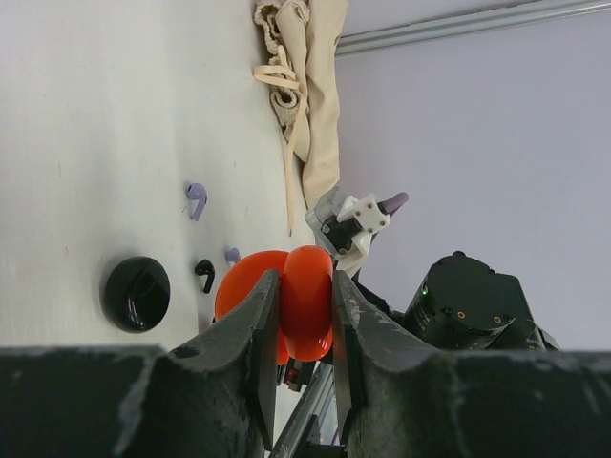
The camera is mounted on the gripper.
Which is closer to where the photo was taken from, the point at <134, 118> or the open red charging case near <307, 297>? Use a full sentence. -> In this photo, of the point at <134, 118> and the open red charging case near <307, 297>, the one closer to the camera is the open red charging case near <307, 297>.
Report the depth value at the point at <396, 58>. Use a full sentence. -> The point at <396, 58> lies at roughly 81.6 cm from the camera.
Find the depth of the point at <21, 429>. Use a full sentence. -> From the look of it, the point at <21, 429> is 3.0 cm from the camera.
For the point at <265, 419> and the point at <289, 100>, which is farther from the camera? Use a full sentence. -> Of the point at <265, 419> and the point at <289, 100>, the camera is farther from the point at <289, 100>.
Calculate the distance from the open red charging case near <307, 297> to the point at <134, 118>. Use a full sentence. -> The direct distance between the open red charging case near <307, 297> and the point at <134, 118> works out to 20.5 cm.
